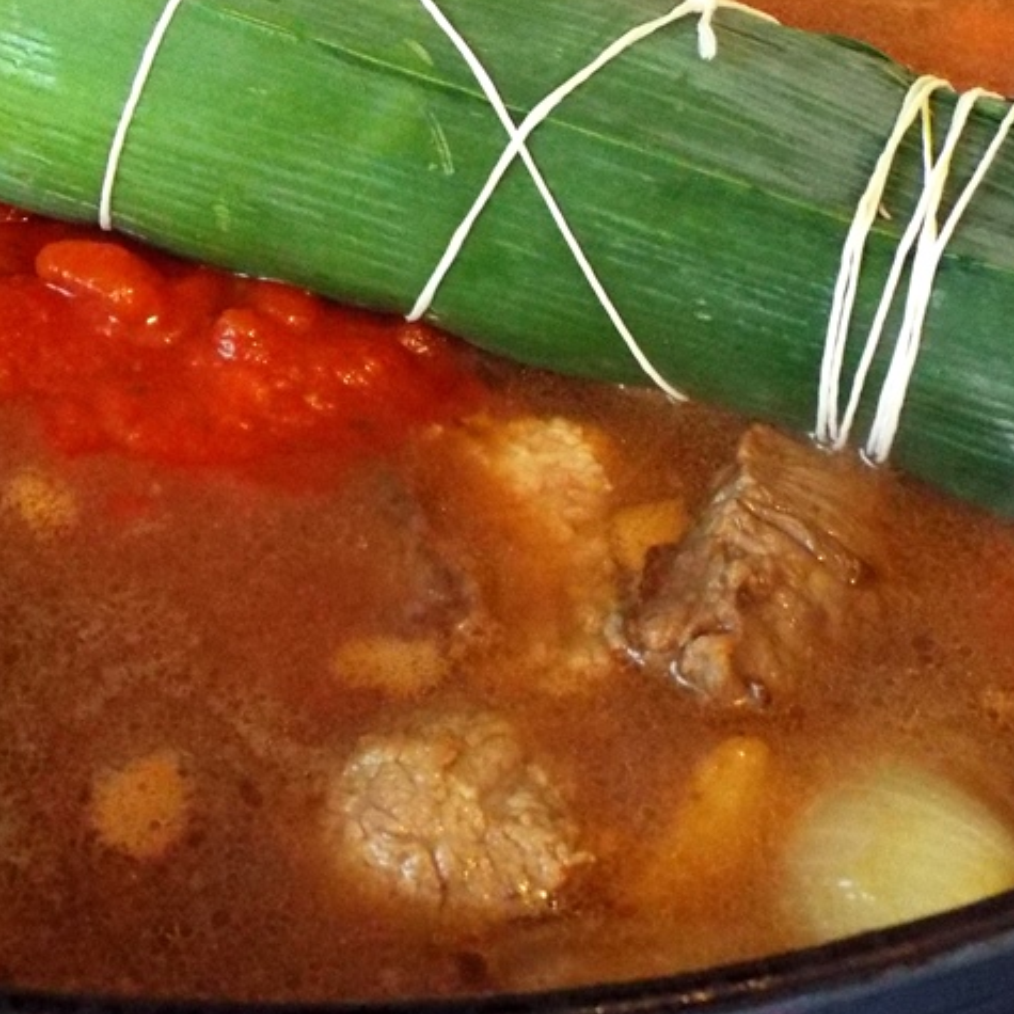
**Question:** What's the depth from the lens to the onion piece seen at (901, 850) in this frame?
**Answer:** 35.6 cm

